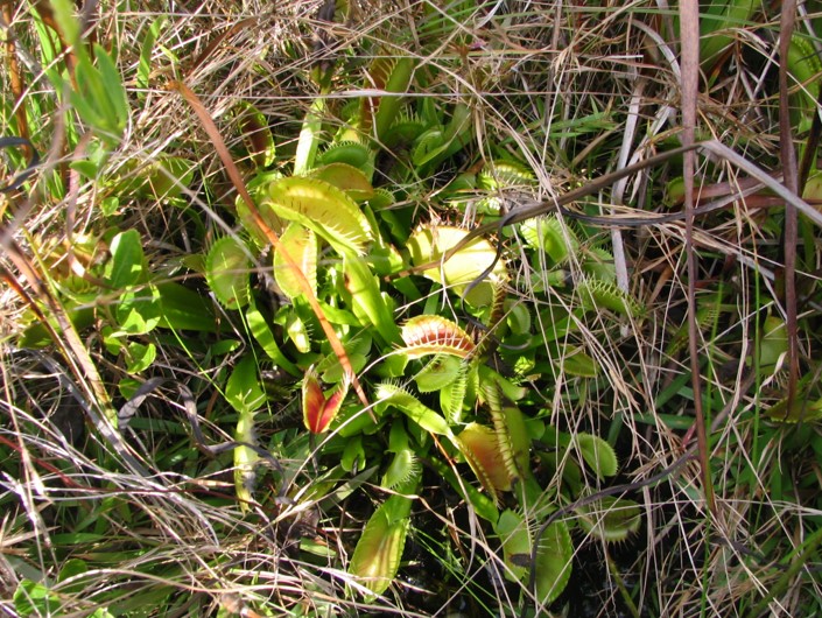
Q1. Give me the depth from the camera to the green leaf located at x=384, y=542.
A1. 0.326 m

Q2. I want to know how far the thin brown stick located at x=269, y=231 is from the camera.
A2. 0.300 m

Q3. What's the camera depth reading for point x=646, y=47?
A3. 0.358 m

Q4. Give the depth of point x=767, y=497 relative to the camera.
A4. 0.324 m

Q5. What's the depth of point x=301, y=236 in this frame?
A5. 0.321 m

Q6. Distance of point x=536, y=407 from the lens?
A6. 0.351 m

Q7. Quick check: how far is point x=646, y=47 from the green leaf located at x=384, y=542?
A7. 0.169 m

